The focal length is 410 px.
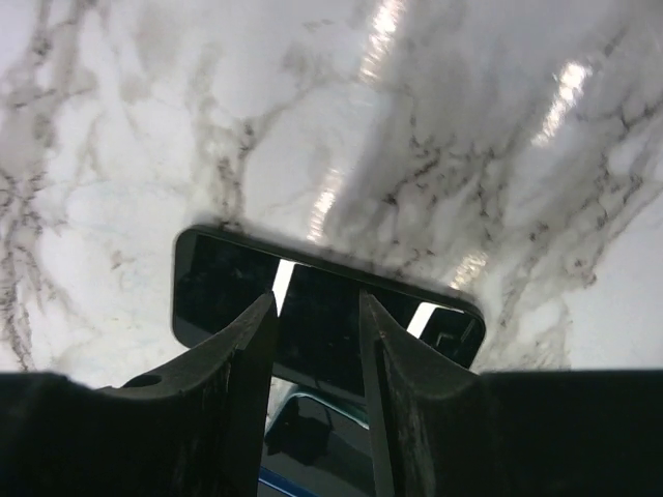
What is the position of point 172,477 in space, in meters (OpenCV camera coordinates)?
(-0.024, 0.034, 0.061)

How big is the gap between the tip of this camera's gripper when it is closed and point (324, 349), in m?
0.059

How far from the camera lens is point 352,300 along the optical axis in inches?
7.30

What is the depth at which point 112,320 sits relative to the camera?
23.4cm

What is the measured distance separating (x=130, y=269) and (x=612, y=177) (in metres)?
0.225

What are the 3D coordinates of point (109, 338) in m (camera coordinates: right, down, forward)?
(-0.134, 0.052, 0.240)

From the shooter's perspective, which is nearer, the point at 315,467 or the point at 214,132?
the point at 214,132

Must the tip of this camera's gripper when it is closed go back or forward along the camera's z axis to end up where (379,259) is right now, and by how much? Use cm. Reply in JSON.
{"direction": "forward", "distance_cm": 3.2}

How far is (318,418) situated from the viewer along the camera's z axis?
21.5cm

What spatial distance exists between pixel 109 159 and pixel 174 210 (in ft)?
0.128

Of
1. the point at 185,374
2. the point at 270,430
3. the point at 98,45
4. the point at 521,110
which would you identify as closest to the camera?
the point at 185,374

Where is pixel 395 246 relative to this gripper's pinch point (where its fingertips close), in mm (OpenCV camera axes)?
(33, -21, 28)

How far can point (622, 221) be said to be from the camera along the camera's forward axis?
0.153 meters

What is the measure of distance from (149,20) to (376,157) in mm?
108

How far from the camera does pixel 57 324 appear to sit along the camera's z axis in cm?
24.6

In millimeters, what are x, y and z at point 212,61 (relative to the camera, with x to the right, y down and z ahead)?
(-49, -77, 164)

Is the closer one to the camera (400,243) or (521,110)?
(521,110)

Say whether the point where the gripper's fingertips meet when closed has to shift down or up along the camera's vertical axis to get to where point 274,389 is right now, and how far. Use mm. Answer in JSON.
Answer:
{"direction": "down", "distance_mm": 58}

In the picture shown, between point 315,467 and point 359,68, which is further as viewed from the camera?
point 315,467

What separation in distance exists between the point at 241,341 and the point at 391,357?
3.7 cm

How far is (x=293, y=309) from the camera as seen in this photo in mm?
195

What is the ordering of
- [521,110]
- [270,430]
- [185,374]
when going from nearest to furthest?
[185,374] < [521,110] < [270,430]

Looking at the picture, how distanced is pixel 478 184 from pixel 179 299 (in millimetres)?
152

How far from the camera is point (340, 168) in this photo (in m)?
0.169

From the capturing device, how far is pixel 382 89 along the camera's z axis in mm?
154

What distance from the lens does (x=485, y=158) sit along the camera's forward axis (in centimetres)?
15.5

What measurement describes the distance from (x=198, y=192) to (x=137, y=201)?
0.035m
